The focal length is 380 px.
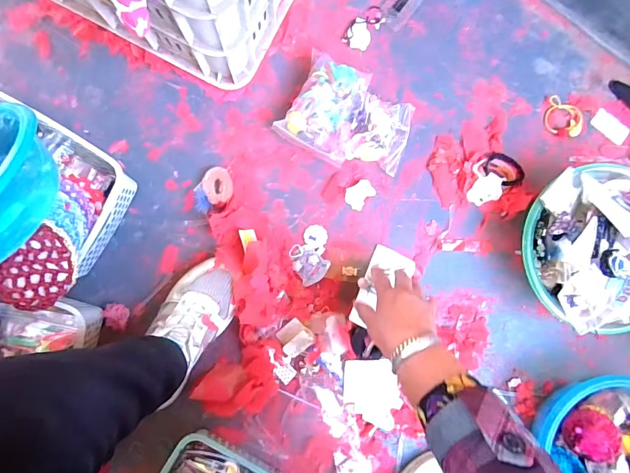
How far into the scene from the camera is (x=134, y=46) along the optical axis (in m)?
0.566

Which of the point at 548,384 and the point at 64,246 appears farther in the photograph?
the point at 548,384

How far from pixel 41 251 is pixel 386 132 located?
464 millimetres

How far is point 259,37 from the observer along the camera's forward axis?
1.842ft

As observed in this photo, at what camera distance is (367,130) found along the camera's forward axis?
548mm

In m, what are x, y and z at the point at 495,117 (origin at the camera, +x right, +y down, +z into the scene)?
(0.290, -0.192, 0.619)

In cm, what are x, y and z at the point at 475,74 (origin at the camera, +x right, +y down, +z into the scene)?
(25.8, -26.0, 61.8)

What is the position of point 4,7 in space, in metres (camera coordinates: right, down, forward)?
(-0.451, -0.332, 0.558)

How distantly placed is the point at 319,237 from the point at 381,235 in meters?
0.098

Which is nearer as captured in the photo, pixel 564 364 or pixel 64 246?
pixel 64 246

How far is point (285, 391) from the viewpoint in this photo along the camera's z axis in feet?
1.882

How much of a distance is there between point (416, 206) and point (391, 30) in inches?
10.97

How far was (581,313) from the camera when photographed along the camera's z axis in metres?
0.533

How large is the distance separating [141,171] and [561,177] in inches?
23.89

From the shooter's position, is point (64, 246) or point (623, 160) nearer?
point (64, 246)

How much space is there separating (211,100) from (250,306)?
312mm

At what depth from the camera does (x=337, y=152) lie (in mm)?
564

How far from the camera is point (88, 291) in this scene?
551mm

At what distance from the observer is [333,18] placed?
59.4cm

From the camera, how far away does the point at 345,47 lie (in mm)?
596
